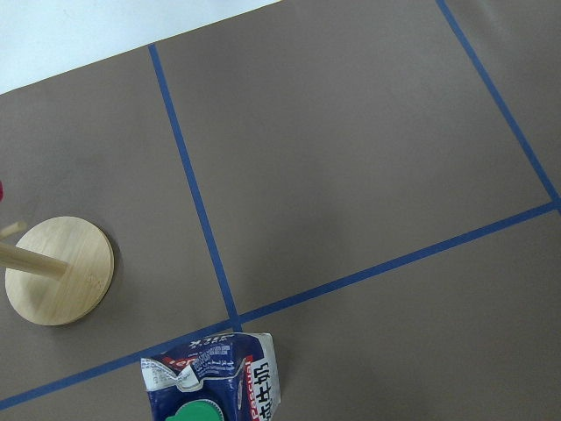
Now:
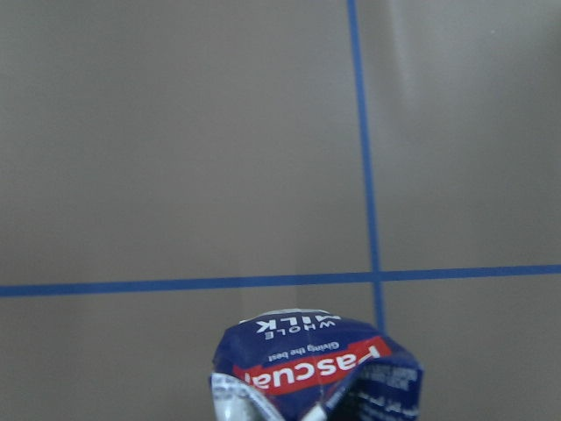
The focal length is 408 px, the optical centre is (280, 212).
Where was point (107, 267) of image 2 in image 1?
[340, 265]
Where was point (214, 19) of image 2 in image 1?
[335, 51]
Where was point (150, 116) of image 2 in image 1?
[321, 143]
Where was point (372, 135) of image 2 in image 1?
[500, 92]
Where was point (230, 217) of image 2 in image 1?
[414, 198]
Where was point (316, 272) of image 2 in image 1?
[503, 217]
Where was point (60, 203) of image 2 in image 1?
[287, 230]
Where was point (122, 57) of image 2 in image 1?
[282, 107]
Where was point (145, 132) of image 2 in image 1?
[323, 156]
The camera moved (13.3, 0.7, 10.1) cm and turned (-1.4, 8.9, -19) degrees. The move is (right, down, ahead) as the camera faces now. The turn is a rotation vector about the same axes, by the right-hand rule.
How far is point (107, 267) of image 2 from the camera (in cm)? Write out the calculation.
Same point in image 1: (340, 265)
Lens distortion: small
With the camera's turn undone = (340, 265) rotated by (1.4, -8.9, 19) degrees = (259, 261)
Disparity in x = 259 − 107 = 152 px
Pixels from centre = 259 − 280 = -21 px
Depth = (focal length × move right − pixels from centre × move ahead) ÷ disparity = (408 × 13.3 − (-21) × 10.1) ÷ 152 = (5426.4 − (-212.1)) ÷ 152 = 5638.5 ÷ 152 = 37.1 cm
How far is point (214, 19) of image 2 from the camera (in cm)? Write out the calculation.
Same point in image 1: (335, 51)
Lens distortion: small
With the camera's turn undone = (335, 51) rotated by (1.4, -8.9, 19) degrees = (323, 59)
Disparity in x = 323 − 214 = 109 px
Pixels from centre = 323 − 280 = 43 px
Depth = (focal length × move right − pixels from centre × move ahead) ÷ disparity = (408 × 13.3 − 43 × 10.1) ÷ 109 = (5426.4 − 434.3) ÷ 109 = 4992.1 ÷ 109 = 45.8 cm
